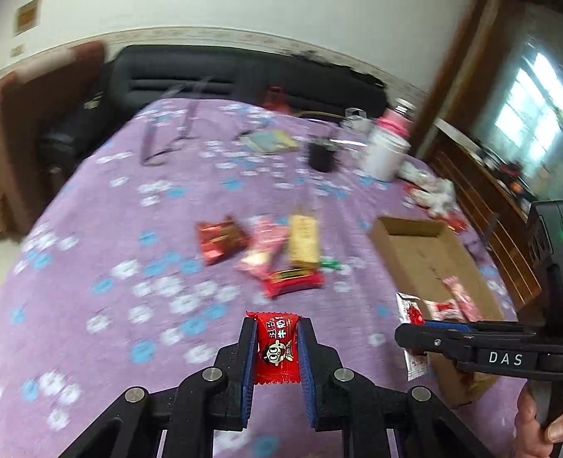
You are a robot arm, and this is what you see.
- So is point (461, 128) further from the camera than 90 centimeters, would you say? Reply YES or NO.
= YES
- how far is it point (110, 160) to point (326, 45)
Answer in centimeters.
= 161.3
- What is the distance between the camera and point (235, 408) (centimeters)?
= 6.2
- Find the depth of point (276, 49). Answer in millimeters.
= 1367
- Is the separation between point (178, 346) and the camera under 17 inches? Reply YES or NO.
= YES
